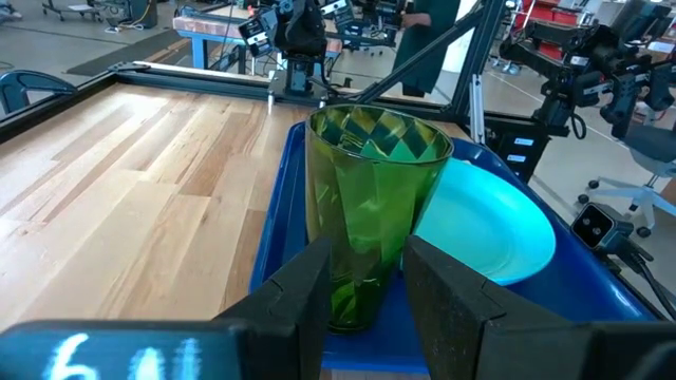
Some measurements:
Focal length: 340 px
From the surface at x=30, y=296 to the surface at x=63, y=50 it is 185.4 inches.
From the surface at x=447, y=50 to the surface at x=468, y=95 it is 6.2 inches.
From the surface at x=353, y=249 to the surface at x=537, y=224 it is 10.8 inches.
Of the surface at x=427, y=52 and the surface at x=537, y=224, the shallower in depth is the surface at x=537, y=224.
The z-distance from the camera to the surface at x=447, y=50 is 33.0 inches.
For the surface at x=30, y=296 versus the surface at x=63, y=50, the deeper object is the surface at x=63, y=50.
